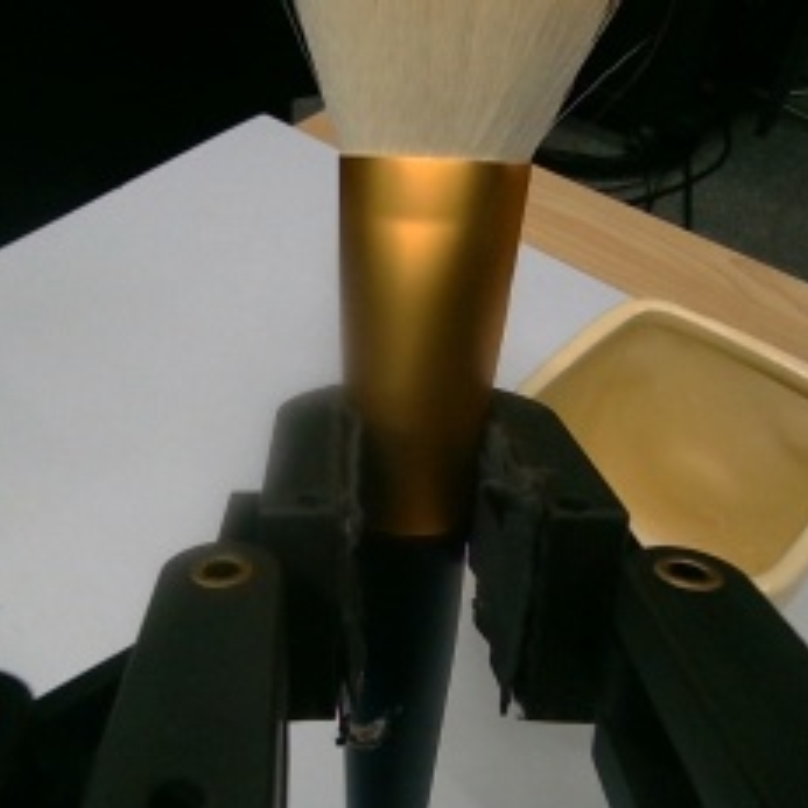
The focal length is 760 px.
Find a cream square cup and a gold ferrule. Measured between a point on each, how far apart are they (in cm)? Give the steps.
Cream square cup: pixel (736, 442), depth ≈ 24.0 cm
Gold ferrule: pixel (431, 208), depth ≈ 7.0 cm
Offset in the image plane ≈ 12.2 cm
Depth offset = 24.0 - 7.0 = 17.0 cm
Distance = √(offset in the image plane² + depth offset²) = √(12.2² + 17.0²) = 20.9 cm
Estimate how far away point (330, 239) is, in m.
0.447
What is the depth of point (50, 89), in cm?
101.0
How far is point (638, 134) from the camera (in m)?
1.550
